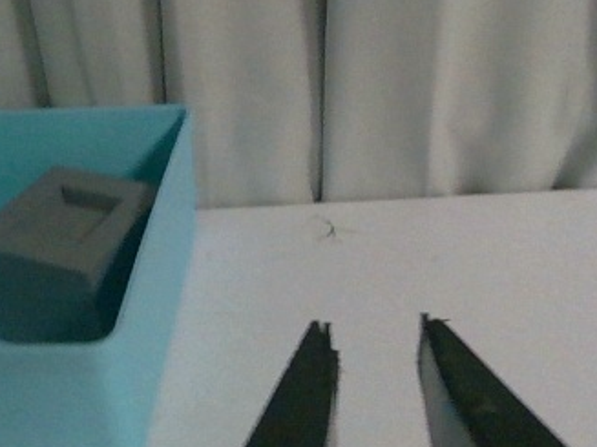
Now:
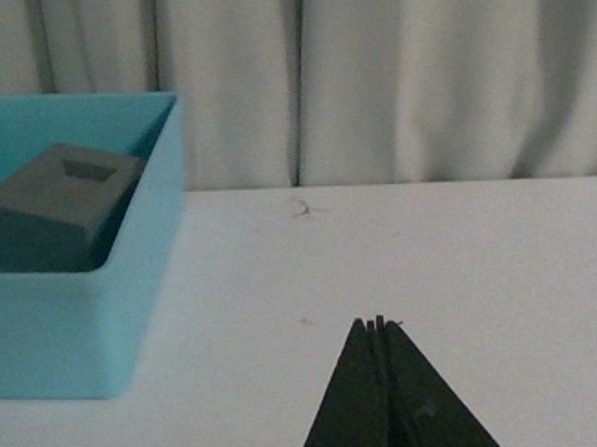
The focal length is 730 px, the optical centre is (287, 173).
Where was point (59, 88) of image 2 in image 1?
[53, 97]
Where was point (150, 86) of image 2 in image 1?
[156, 95]
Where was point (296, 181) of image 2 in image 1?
[319, 195]
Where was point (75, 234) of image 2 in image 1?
[78, 280]
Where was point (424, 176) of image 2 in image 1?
[459, 188]
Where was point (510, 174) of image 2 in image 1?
[553, 184]
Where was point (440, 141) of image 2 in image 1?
[478, 150]
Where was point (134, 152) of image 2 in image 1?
[140, 175]
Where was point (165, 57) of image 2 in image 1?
[173, 66]
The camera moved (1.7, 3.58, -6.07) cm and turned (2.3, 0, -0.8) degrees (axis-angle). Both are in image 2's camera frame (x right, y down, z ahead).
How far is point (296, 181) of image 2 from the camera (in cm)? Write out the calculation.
Same point in image 1: (319, 195)
Lens distortion: small
Corrected for the turn = (319, 195) rotated by (-2.3, 0, 0.8) degrees = (319, 225)
Parallax in y = 225 - 181 = 44 px
Pixels from centre = 225 - 173 = 52 px
Depth = (focal length * move down - pixels from centre * move ahead) / parallax = (730 * 3.58 - 52 * (-6.07)) / 44 = (2613.4 - (-315.64)) / 44 = 2929.04 / 44 = 66.6 cm
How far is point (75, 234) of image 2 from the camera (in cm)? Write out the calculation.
Same point in image 1: (78, 280)
Lens distortion: small
Corrected for the turn = (78, 280) rotated by (-2.3, 0, 0.8) degrees = (75, 307)
Parallax in y = 307 - 234 = 73 px
Pixels from centre = 307 - 173 = 134 px
Depth = (focal length * move down - pixels from centre * move ahead) / parallax = (730 * 3.58 - 134 * (-6.07)) / 73 = (2613.4 - (-813.38)) / 73 = 3426.78 / 73 = 46.9 cm
